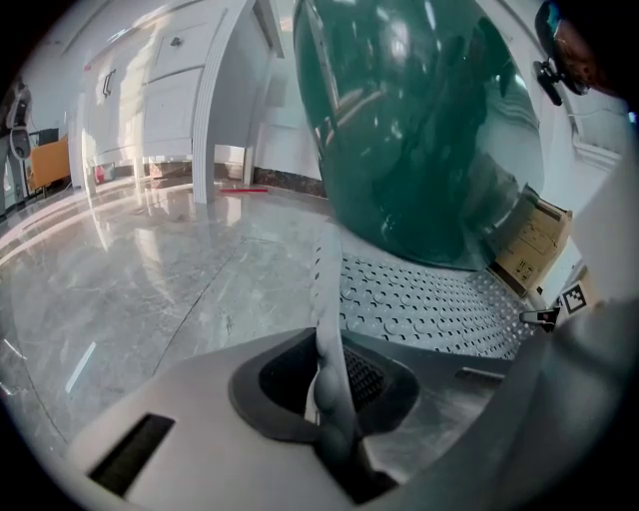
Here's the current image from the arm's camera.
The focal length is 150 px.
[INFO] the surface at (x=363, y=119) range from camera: 26 cm.
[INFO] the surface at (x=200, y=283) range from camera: 19 cm.
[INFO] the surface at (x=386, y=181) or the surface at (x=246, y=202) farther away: The surface at (x=246, y=202).
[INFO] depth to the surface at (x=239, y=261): 25 cm.
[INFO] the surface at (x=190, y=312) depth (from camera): 15 cm.
